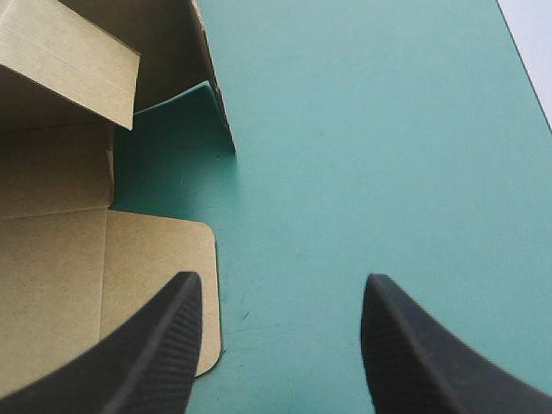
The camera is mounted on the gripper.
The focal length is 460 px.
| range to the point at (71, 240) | 0.41 m |
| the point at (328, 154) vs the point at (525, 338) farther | The point at (328, 154) |
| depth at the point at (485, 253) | 0.40 m |
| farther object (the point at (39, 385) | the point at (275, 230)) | The point at (275, 230) |
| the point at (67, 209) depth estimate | 0.43 m |
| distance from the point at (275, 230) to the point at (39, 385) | 0.35 m |
